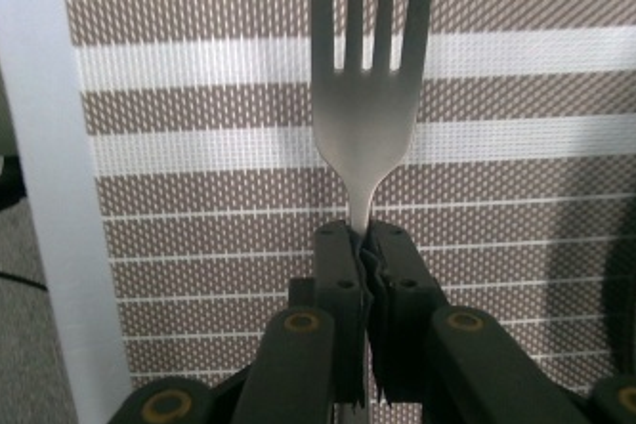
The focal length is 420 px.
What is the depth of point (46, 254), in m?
0.124
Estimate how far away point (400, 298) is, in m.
0.073
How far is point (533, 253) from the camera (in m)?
0.126
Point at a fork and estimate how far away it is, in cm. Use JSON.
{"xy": [363, 100], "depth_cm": 8.7}
